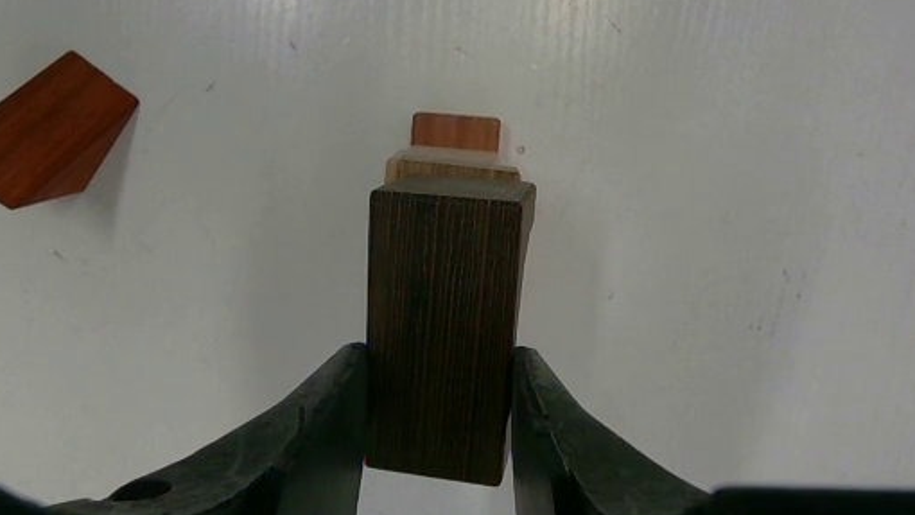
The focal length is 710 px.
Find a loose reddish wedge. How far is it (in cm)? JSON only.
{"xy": [40, 128], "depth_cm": 23.0}
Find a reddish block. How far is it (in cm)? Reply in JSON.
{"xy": [454, 133], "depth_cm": 24.3}
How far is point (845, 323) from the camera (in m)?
0.269
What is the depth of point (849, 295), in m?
0.266
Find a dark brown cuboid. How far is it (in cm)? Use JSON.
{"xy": [445, 329], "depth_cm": 14.3}
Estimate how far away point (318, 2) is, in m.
0.242
